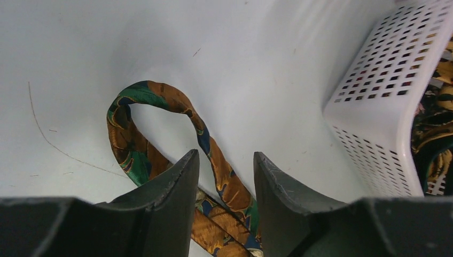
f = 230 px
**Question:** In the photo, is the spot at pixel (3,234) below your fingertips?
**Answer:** Yes.

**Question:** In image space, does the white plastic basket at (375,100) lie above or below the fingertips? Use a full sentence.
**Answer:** The white plastic basket at (375,100) appears above the fingertips in the photo.

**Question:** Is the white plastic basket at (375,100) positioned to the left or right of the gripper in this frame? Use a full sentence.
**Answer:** The lateral correction needed for the white plastic basket at (375,100) is to the right.

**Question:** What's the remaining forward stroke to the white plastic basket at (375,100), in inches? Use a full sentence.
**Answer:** Moving straight along its axis, the tool tip reaches the level of the white plastic basket at (375,100) after 3.2 in.

